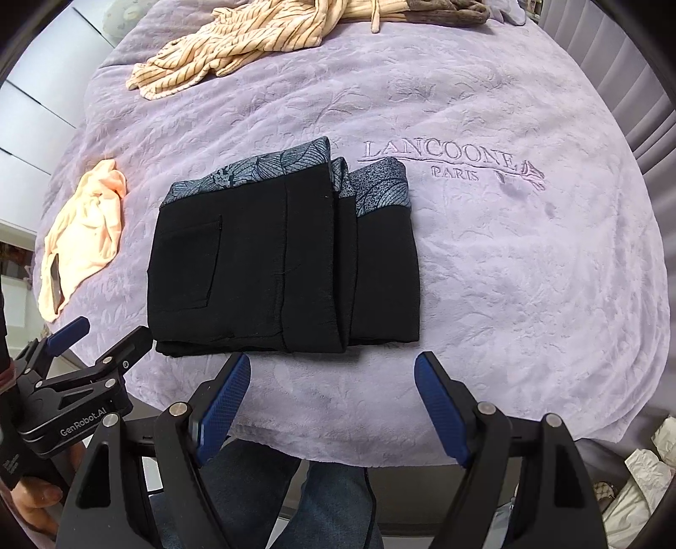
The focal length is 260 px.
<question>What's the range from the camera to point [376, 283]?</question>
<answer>That's 19.9 cm.</answer>
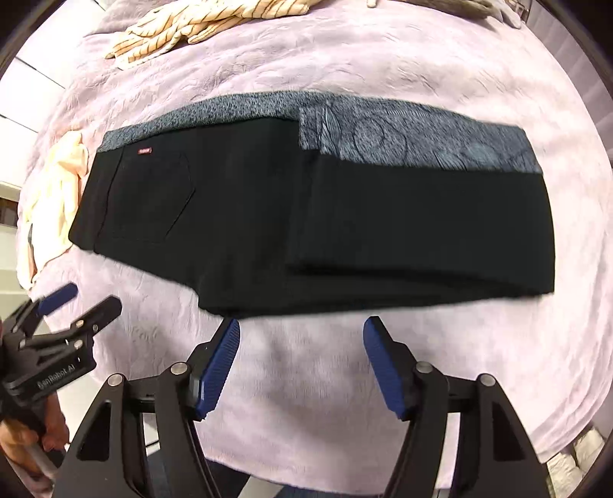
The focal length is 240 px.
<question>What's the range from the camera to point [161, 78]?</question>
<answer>That's 29.0 cm.</answer>
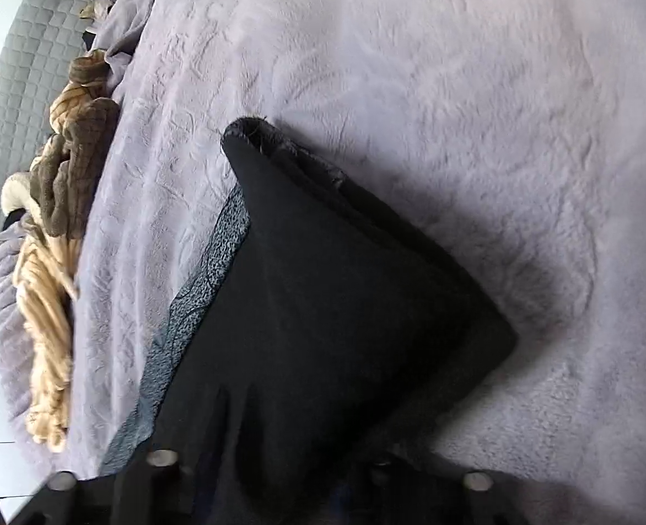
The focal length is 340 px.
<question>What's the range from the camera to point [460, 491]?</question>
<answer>That's 6.6 cm.</answer>
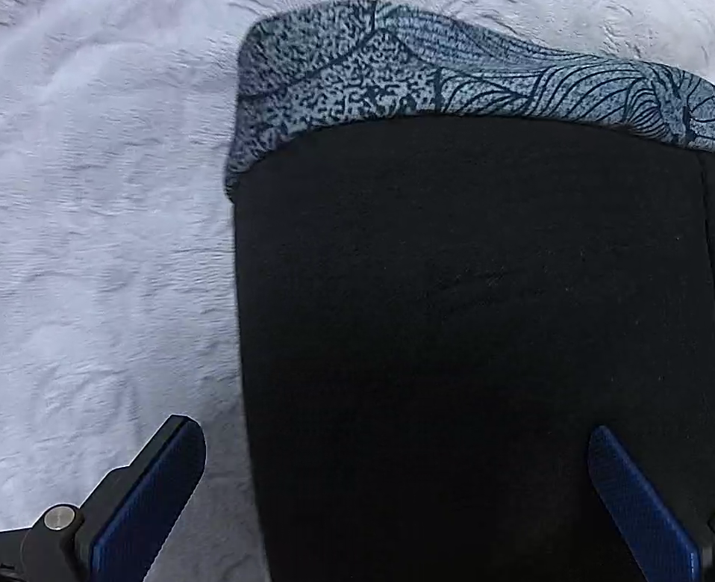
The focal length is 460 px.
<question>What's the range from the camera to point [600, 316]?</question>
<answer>That's 11.5 cm.</answer>
